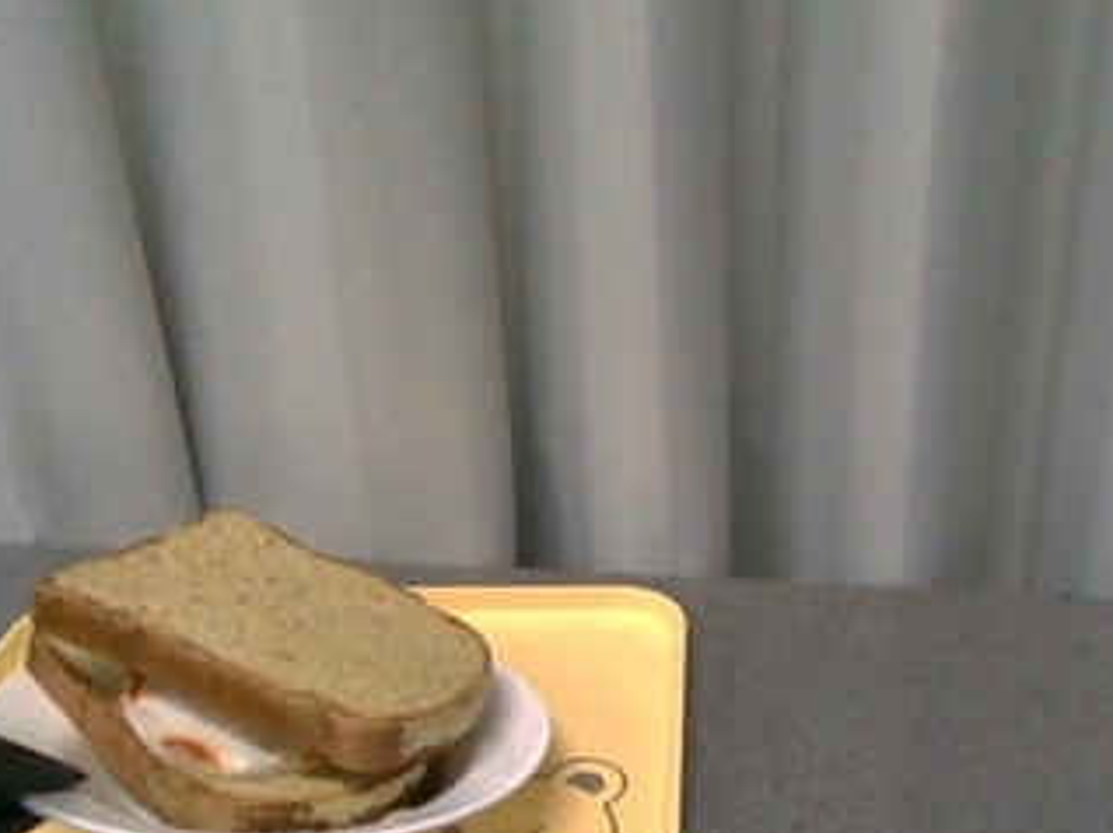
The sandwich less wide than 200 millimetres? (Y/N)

Y

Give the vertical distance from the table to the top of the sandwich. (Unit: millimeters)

112 millimetres

